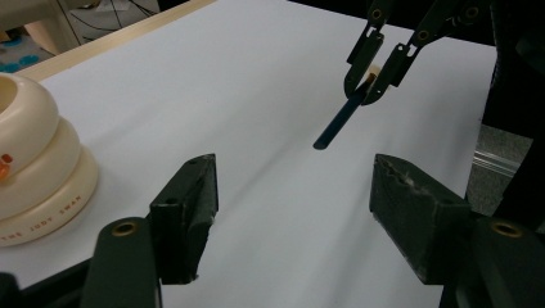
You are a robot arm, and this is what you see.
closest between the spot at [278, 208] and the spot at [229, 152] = spot at [278, 208]
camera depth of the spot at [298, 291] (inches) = 7.7
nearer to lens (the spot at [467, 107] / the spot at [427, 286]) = spot at [427, 286]
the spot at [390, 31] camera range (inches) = 18.6
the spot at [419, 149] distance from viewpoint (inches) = 11.5
